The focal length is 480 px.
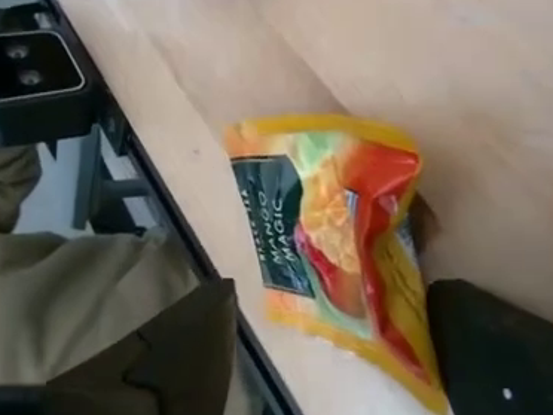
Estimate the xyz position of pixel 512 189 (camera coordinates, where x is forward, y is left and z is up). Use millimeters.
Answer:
(75, -37, 3)

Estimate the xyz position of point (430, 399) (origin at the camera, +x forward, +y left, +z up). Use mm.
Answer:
(98, -32, -40)

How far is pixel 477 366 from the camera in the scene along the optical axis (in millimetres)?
82

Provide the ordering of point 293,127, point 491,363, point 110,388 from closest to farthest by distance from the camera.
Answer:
point 110,388 → point 491,363 → point 293,127

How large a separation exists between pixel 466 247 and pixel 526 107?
26 millimetres

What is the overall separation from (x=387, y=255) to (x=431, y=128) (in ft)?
0.08

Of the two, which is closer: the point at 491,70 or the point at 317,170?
the point at 491,70

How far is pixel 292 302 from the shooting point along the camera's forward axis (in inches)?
4.46

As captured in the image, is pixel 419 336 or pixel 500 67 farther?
pixel 419 336

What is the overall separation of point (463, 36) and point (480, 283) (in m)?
0.04

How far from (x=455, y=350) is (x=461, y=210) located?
27mm

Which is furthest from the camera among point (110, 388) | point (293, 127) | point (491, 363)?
point (293, 127)

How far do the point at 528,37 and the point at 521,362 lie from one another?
0.156ft

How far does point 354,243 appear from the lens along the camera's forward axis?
9.4 cm

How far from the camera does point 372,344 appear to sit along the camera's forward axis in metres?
0.10

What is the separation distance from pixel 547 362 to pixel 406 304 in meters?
0.03

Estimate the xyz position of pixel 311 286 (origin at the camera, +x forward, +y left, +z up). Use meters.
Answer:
(0.107, -0.008, -0.018)

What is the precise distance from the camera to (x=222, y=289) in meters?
0.10

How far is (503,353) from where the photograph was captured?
0.07m

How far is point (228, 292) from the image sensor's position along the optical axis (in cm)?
9.5

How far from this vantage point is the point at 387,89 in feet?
0.30

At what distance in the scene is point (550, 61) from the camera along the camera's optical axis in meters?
0.07
